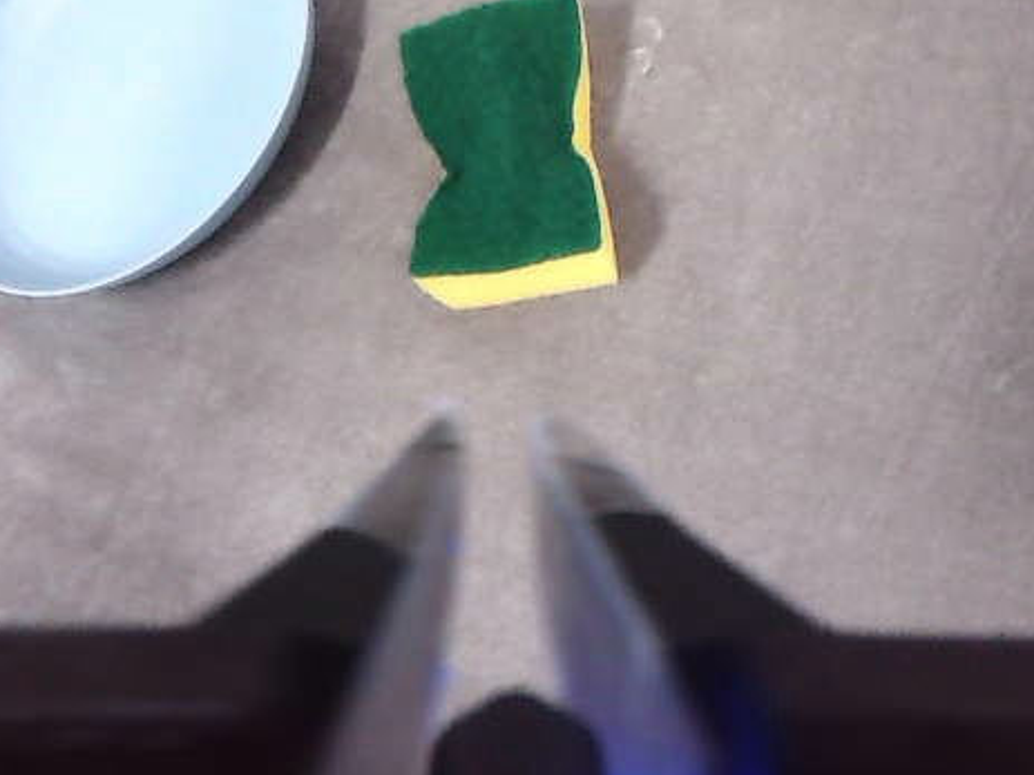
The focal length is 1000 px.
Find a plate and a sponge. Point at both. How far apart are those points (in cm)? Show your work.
Plate: pixel (112, 88), depth ≈ 44.7 cm
Sponge: pixel (514, 226), depth ≈ 32.7 cm
Gap in the image plane ≈ 18.7 cm
Depth gap = 44.7 - 32.7 = 12.0 cm
Straight-line distance = sqrt(gap in the image plane^2 + depth gap^2) = sqrt(18.7^2 + 12.0^2) = 22.2 cm
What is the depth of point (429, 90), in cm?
35.6
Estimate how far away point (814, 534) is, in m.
0.297
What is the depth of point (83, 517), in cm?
39.1
